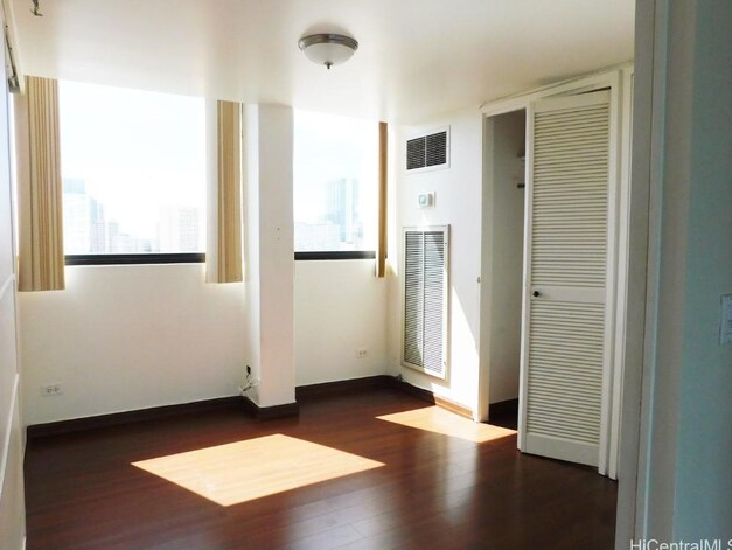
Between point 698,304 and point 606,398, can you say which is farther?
point 606,398

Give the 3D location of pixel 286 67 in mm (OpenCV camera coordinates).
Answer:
(-477, -1250, 2992)

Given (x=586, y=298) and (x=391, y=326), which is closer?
(x=586, y=298)

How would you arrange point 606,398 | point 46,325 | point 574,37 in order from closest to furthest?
point 574,37 → point 606,398 → point 46,325

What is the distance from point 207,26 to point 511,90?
6.69 feet

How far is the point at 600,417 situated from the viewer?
305 cm

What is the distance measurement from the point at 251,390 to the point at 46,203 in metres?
2.03

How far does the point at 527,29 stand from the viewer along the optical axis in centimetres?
241

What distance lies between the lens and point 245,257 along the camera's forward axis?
13.6ft

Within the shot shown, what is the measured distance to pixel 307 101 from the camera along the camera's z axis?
3714mm

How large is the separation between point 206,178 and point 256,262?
2.57ft

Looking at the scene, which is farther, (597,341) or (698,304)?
(597,341)

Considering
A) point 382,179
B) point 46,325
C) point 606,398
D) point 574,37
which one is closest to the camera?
point 574,37

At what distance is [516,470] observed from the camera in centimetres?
309

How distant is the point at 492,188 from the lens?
3825mm

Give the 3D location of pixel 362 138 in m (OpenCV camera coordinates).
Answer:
(-0.03, -1.33, 4.84)

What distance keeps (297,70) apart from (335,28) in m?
0.70

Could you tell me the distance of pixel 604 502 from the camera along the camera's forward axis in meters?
2.70

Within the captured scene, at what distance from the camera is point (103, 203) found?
3.70 metres

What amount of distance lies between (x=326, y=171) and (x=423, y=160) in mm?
916

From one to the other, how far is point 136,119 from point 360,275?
2.31 metres

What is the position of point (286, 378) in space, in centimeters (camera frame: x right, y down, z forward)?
(-65, 85, 408)

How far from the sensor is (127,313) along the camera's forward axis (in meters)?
3.82
